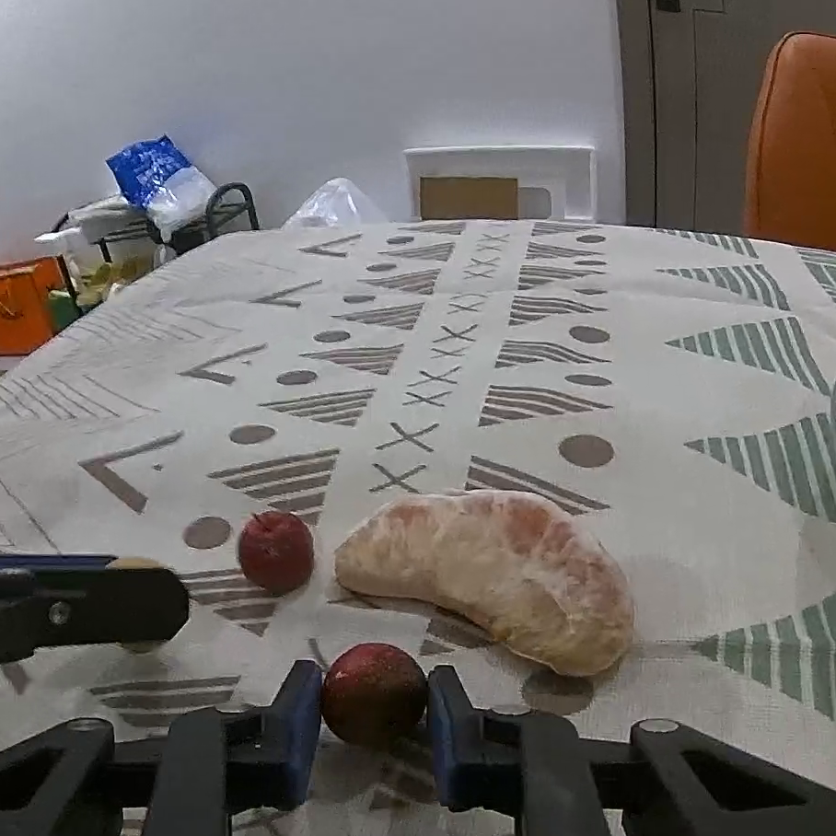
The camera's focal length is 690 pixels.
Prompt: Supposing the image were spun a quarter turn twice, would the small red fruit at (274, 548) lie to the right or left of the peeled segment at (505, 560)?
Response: right

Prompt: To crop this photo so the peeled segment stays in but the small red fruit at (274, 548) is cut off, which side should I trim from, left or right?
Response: left

